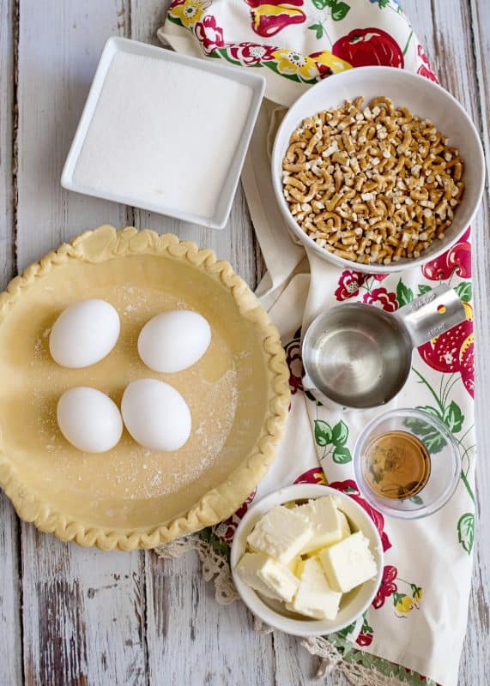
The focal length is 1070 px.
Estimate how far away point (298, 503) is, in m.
0.823
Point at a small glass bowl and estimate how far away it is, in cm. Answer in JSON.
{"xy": [437, 456], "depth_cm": 84.4}
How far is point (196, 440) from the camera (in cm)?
82.9
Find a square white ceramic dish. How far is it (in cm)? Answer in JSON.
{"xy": [205, 70], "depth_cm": 82.4}
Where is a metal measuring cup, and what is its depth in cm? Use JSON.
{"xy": [372, 347], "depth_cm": 85.0}
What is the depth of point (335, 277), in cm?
84.7
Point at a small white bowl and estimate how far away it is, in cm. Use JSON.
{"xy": [276, 607], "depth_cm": 80.9}
